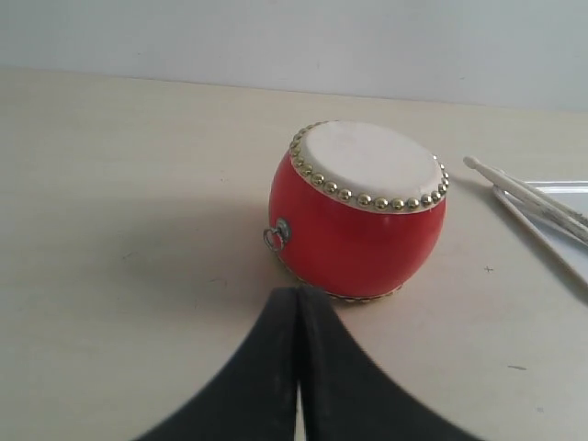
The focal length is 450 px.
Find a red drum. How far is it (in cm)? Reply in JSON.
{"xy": [358, 193], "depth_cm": 29.8}
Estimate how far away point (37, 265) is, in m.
0.335
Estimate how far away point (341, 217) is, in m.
0.301
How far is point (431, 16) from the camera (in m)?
0.666
